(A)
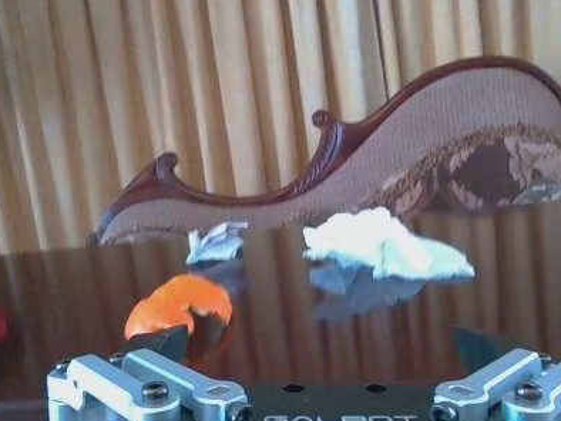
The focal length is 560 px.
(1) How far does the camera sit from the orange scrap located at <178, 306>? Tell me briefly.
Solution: 1.2 feet.
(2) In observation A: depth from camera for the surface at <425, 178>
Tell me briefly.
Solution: Approximately 5.2 feet.
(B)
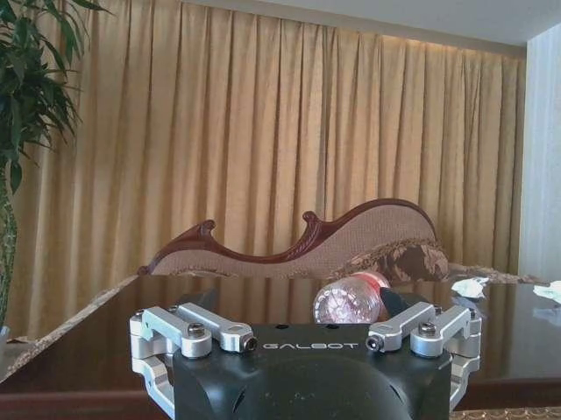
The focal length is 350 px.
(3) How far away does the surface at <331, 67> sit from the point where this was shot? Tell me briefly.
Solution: Maybe 8.4 feet.
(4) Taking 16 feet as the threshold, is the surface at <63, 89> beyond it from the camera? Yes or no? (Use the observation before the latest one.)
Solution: no
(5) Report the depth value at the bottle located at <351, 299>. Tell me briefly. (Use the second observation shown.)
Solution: Roughly 1.2 feet.
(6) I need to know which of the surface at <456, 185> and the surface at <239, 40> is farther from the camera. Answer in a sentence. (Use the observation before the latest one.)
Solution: The surface at <239, 40> is the more distant one.
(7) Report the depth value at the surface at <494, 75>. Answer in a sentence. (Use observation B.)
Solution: That's 9.3 feet.
